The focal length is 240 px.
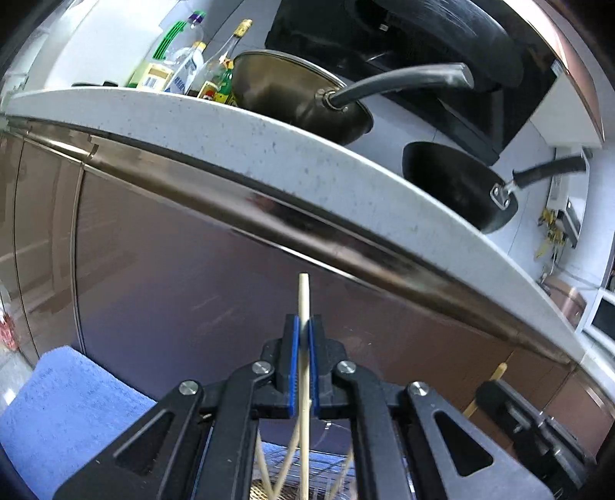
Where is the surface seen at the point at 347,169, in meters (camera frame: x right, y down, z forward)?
(0.028, -0.059, 0.146)

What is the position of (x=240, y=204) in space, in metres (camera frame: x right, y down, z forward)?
(-0.045, -0.039, 0.159)

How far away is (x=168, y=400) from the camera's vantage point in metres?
0.059

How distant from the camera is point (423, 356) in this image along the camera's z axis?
0.203 meters

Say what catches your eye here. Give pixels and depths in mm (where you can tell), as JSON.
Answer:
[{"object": "blue towel", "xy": [69, 408]}, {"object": "utensil holder", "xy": [322, 480]}, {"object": "pale wooden chopstick", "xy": [305, 308], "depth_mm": 126}]

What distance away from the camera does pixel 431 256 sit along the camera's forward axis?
164 mm

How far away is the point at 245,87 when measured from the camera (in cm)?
33.9

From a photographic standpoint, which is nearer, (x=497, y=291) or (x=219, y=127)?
(x=219, y=127)

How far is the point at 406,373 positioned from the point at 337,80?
398 mm

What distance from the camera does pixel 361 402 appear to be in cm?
6.3

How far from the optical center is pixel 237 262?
0.567 feet

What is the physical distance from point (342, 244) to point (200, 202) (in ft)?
0.355

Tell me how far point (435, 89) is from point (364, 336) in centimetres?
75.1

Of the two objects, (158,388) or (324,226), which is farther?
(158,388)

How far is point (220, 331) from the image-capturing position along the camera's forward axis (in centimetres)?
19.2

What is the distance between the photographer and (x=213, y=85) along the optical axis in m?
0.413

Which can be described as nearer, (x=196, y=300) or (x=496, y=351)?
(x=196, y=300)

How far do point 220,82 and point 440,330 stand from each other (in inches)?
25.37
